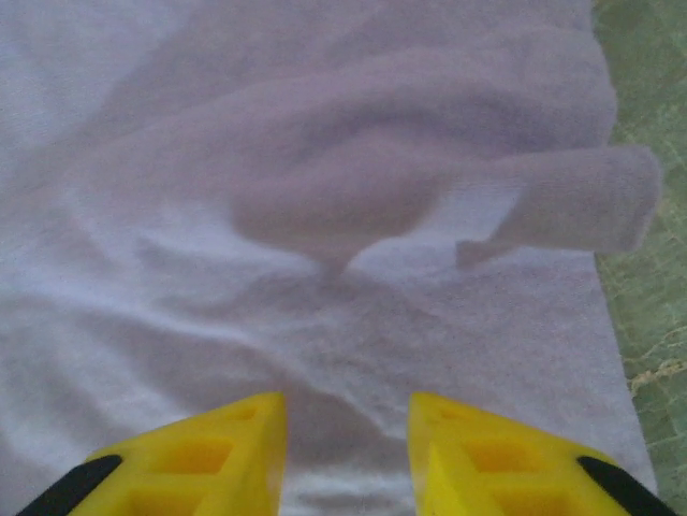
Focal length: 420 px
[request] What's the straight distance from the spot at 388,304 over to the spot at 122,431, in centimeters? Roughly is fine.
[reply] 8 centimeters
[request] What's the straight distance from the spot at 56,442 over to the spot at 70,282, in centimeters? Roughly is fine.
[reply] 4 centimeters
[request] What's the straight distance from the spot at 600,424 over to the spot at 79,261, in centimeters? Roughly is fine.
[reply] 14 centimeters
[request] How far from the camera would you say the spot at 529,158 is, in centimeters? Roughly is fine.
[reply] 9 centimeters
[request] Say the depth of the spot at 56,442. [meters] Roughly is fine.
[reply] 0.11 meters
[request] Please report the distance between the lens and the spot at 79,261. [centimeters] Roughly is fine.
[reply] 10 centimeters
